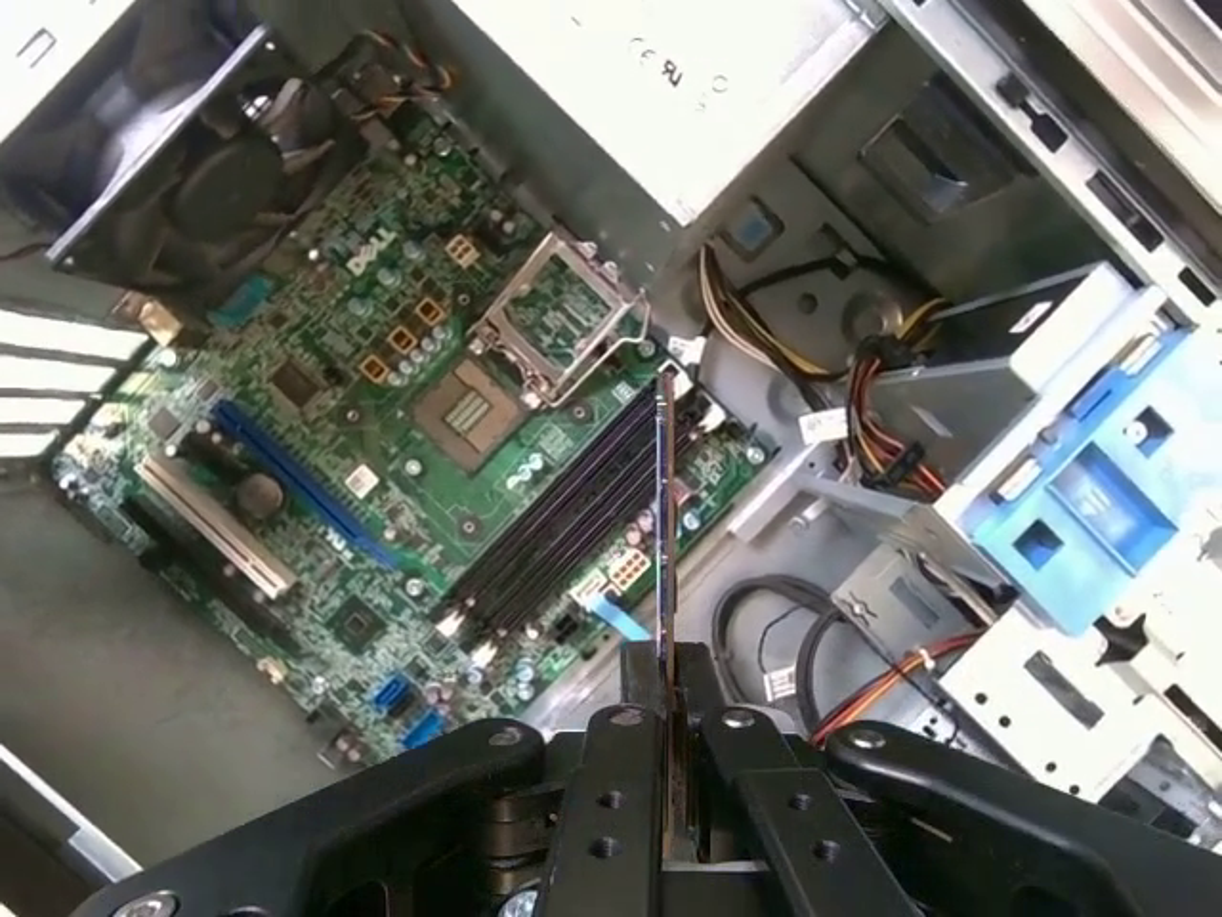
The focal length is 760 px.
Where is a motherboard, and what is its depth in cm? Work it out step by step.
Location: (388, 476)
Opposite edges: (235, 643), (611, 271)
Apparent size = sqrt((611 - 235)**2 + (643 - 271)**2) = 529 px
True size ~ 24.7 cm
Depth = focal length * true size / apparent size = 760 * 24.7 / 529 = 35.5 cm
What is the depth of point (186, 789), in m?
0.275
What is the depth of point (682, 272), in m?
0.358
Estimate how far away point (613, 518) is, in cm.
35.1
